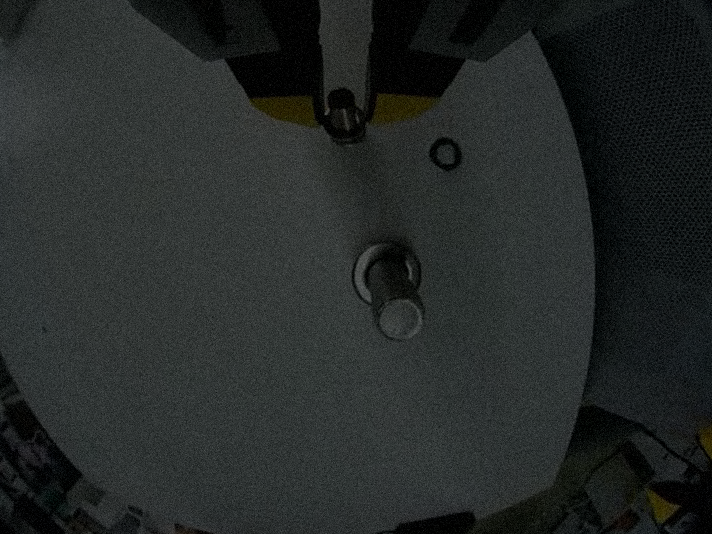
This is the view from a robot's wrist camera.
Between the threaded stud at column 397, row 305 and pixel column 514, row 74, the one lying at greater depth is pixel column 514, row 74.
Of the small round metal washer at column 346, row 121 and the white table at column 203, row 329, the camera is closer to the small round metal washer.
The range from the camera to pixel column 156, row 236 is 16.2 centimetres.
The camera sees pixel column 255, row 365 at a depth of 18.8 centimetres.
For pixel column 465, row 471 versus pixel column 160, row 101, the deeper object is pixel column 465, row 471.
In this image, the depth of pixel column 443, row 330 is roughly 17.7 centimetres.
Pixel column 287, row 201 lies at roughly 15.6 centimetres from the camera.
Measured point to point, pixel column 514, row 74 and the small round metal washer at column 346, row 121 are 12.5 centimetres apart.
